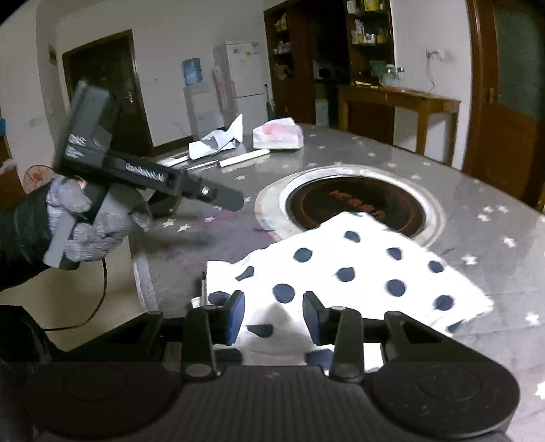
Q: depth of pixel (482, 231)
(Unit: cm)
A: It's about 30.8 cm away.
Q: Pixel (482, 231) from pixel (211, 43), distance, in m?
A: I get 3.996 m.
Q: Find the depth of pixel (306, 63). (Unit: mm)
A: Roughly 3058 mm from the viewpoint.
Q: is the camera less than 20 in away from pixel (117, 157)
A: yep
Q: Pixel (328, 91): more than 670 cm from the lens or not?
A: nope
